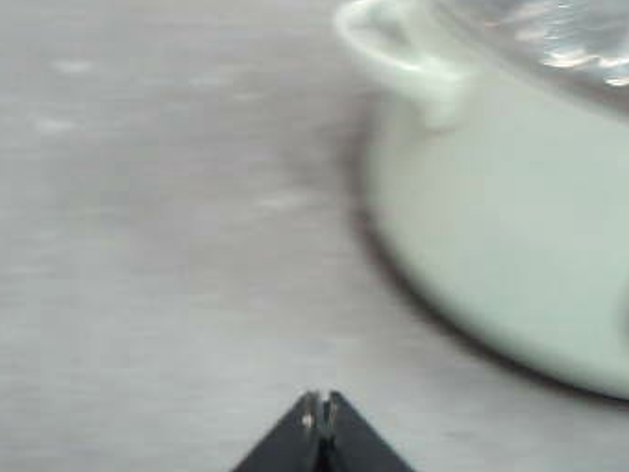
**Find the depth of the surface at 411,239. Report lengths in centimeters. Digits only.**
36.9

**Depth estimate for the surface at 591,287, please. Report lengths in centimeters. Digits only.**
30.9

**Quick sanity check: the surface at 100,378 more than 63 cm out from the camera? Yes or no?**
No

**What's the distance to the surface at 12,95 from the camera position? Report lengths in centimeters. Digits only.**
50.0

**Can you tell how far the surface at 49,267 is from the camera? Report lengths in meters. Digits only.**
0.386

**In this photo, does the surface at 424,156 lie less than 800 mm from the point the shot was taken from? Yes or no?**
Yes

